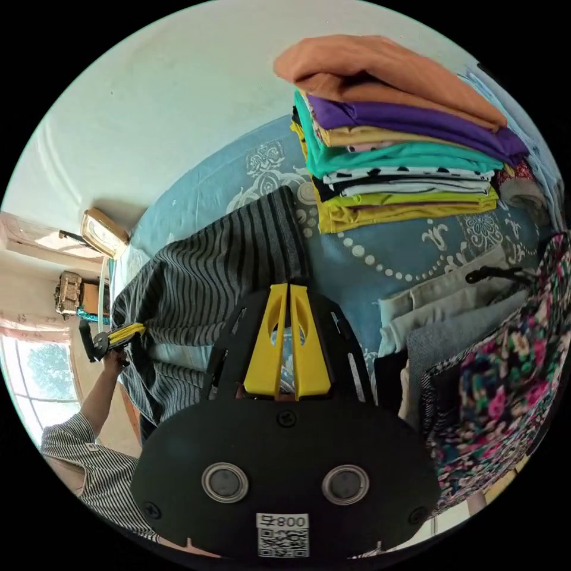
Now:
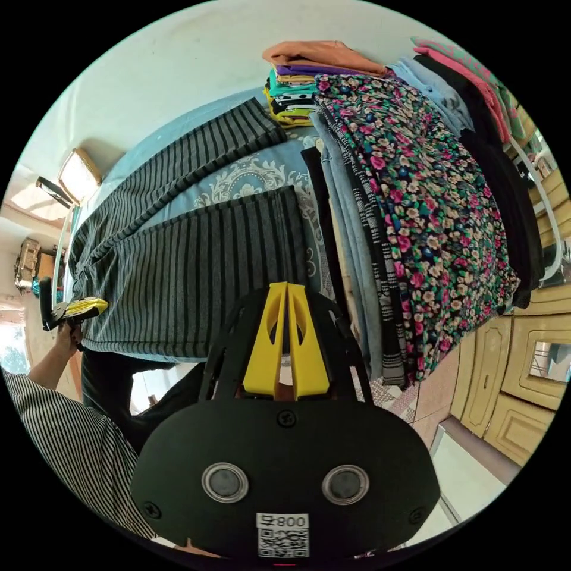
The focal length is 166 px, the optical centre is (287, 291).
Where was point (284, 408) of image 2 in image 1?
on the gripper
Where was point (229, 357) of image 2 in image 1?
on the gripper
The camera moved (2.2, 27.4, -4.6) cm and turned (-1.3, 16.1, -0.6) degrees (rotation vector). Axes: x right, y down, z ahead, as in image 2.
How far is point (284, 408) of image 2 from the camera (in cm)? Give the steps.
Match in image 1: it moves with the camera, so can't triangulate
Depth: about 4.7 cm
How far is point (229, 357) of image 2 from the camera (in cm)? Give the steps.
Match in image 1: it moves with the camera, so can't triangulate
Depth: about 6.9 cm
